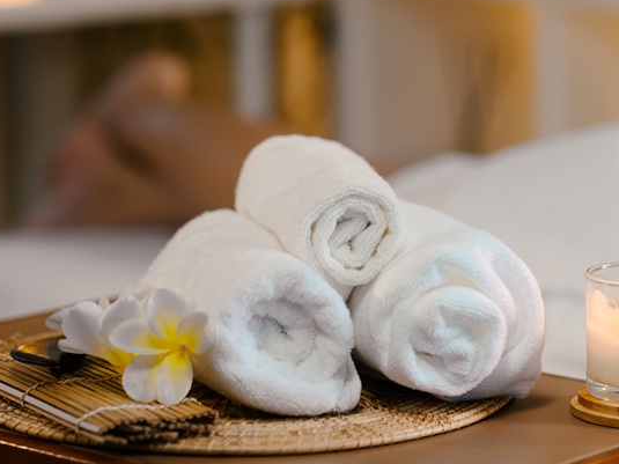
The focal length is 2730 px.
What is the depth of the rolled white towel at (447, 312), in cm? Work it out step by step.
Endpoints: (443, 214), (445, 399)
Physical span ≈ 12.4 cm
Apparent span = sqrt((445 - 443)^2 + (399 - 214)^2) = 185 px
Depth = focal length * physical span / apparent span = 2730 * 12.4 / 185 = 183.0 cm
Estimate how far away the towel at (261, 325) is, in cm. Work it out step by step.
Endpoints: (164, 246), (356, 404)
Physical span ≈ 16.3 cm
Apparent span = sqrt((356 - 164)^2 + (404 - 246)^2) = 249 px
Depth = focal length * physical span / apparent span = 2730 * 16.3 / 249 = 178.7 cm
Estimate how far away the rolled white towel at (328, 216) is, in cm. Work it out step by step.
Endpoints: (253, 148), (391, 259)
Physical span ≈ 11.7 cm
Apparent span = sqrt((391 - 253)^2 + (259 - 148)^2) = 177 px
Depth = focal length * physical span / apparent span = 2730 * 11.7 / 177 = 180.5 cm
